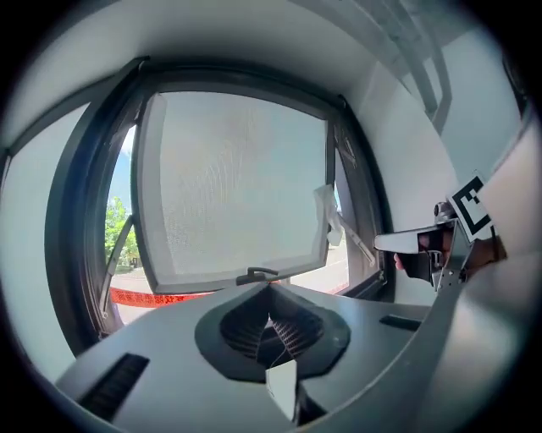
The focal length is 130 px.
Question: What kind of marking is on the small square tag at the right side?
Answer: A black-and-white blocky pattern

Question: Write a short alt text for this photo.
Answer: A fisheye view past a gripper shows a pale panel in a dark-framed opening, with daylight showing around its edges.

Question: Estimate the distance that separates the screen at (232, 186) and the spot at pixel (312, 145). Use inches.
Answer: 15.9

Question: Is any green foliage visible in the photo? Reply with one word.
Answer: Yes

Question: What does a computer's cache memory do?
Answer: It keeps frequently used data close at hand so the processor can get to it faster.

